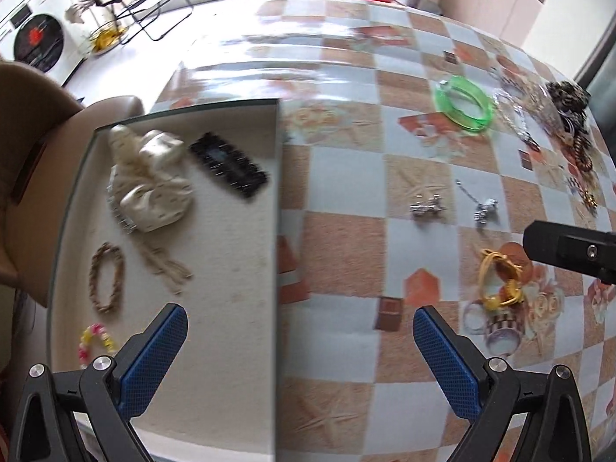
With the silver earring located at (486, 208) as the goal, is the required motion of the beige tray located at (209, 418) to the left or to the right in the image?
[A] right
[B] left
A
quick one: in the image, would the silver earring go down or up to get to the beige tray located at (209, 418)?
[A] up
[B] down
B
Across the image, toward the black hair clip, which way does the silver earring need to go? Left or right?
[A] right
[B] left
B
